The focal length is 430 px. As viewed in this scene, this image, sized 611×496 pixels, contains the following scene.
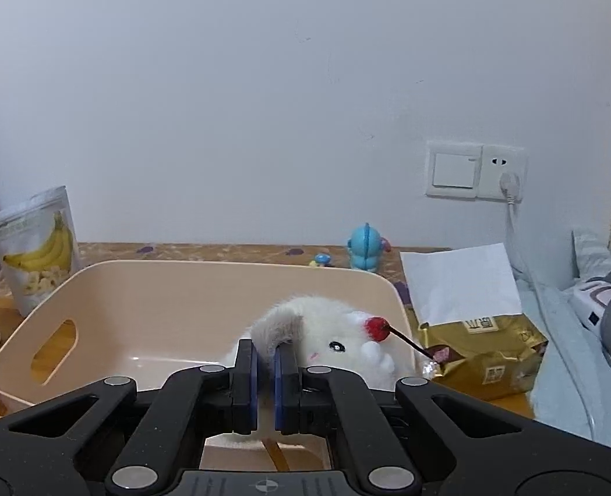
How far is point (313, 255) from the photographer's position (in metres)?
0.659

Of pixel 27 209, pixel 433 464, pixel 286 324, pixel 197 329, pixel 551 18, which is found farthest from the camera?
pixel 551 18

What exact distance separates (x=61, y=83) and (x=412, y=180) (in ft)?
1.896

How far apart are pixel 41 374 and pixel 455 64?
669mm

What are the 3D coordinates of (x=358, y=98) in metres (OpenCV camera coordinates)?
(0.078, -0.213, 0.594)

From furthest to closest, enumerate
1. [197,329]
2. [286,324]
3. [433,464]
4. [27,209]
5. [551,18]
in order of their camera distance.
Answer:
[551,18] → [27,209] → [197,329] → [286,324] → [433,464]

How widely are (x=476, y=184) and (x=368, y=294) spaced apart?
0.368m

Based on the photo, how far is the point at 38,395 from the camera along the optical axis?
0.935 ft

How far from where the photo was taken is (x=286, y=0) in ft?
1.757

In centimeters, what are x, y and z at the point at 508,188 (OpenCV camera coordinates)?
(31.6, -9.1, 62.0)

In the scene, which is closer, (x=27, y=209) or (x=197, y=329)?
(x=197, y=329)

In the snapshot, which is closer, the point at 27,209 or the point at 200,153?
the point at 27,209

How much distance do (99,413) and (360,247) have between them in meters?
0.529

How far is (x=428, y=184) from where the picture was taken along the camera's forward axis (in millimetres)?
645

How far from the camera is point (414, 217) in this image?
2.196 feet

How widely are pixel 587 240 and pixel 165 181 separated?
0.728 m

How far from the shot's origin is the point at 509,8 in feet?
1.712

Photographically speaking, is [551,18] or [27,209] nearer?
[27,209]

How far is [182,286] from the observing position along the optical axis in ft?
1.290

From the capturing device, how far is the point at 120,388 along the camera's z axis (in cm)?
8.2

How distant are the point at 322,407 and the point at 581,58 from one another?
0.713 meters

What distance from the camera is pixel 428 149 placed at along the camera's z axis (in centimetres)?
62.2

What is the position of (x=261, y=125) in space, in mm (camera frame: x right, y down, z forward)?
(-63, -179, 615)
